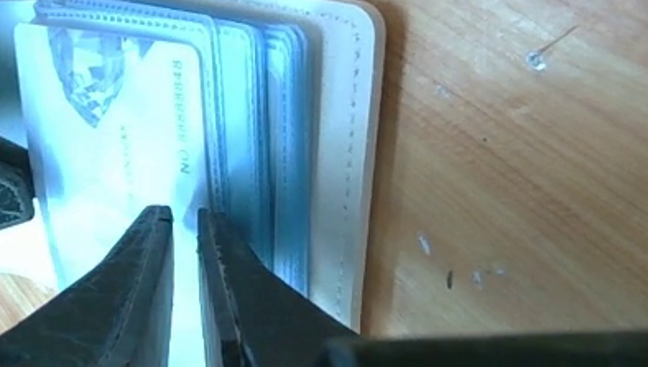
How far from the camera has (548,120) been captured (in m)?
0.113

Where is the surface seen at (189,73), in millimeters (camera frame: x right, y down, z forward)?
(-27, -22, 138)

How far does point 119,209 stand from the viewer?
0.166 metres

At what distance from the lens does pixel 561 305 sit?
0.402ft

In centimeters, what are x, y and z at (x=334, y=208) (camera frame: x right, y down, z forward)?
(0.1, 0.5, 13.8)

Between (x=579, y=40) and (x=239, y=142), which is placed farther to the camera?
(x=239, y=142)

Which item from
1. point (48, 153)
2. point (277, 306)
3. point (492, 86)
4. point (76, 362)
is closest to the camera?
point (76, 362)

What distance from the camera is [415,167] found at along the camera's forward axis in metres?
0.131

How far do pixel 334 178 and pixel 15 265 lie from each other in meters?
0.124

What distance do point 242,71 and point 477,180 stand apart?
4.6 cm

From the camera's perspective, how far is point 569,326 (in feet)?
0.404

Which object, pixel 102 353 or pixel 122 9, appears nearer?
pixel 102 353

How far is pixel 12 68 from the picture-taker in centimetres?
17.8

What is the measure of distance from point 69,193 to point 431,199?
92 mm

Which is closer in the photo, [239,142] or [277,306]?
[277,306]

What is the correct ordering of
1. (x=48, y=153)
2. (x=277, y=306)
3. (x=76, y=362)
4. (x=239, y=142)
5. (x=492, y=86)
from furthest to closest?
(x=48, y=153) > (x=239, y=142) > (x=492, y=86) > (x=277, y=306) > (x=76, y=362)

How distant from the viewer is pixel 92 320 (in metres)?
0.083

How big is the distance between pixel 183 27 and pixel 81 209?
6.2cm

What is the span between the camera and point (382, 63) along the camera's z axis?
12.5 cm

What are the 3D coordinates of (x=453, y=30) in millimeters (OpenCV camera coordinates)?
(20, -25, 117)

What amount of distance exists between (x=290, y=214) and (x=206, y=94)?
29 mm

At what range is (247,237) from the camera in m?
0.146
